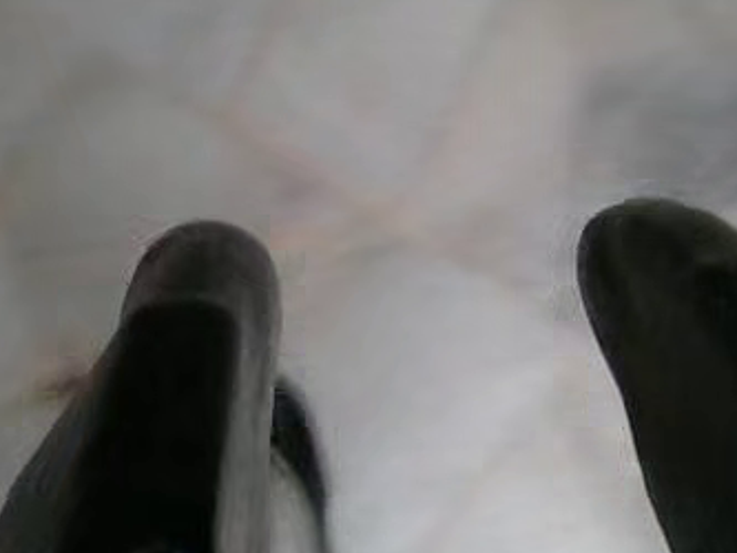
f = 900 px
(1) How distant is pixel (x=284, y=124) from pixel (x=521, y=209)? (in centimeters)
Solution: About 17.9 centimeters apart.
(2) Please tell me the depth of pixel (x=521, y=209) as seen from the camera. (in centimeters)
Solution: Roughly 64.2 centimeters from the viewpoint.
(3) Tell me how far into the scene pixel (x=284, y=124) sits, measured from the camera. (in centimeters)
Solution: 63.4 centimeters or so.
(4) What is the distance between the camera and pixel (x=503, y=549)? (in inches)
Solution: Somewhere near 24.9 inches.
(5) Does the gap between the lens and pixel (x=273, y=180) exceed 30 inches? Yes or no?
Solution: No.
